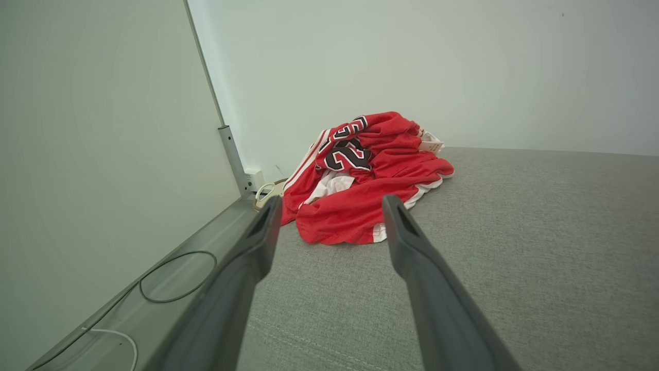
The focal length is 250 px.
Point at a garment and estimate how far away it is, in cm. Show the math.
Location: (364, 153)
Endpoints: (300, 235), (417, 124)
Apparent size = √((417 − 300)² + (235 − 124)²) = 161 px
True size ≈ 23.7 cm
Depth = focal length × true size ÷ apparent size = 250 × 23.7 ÷ 161 = 36.8 cm
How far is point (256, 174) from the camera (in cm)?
98.3
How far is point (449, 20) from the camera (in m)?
0.563
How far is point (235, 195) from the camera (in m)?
0.977
